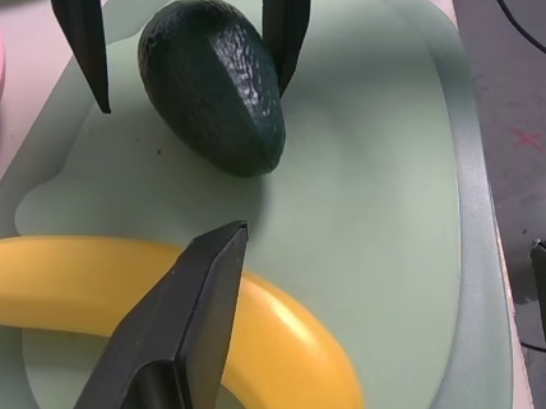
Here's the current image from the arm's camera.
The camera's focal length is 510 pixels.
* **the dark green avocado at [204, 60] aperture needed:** 53mm
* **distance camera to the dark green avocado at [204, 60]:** 202mm
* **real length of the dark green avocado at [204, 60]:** 81mm
